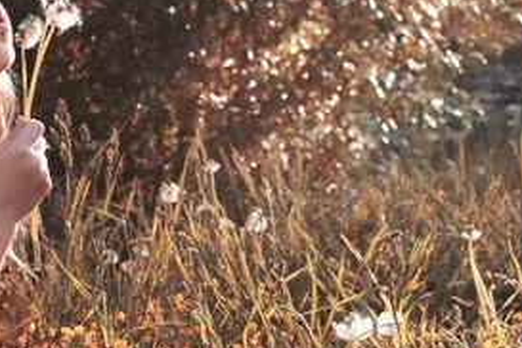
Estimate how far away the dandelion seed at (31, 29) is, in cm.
313.8
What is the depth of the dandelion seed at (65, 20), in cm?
312.9
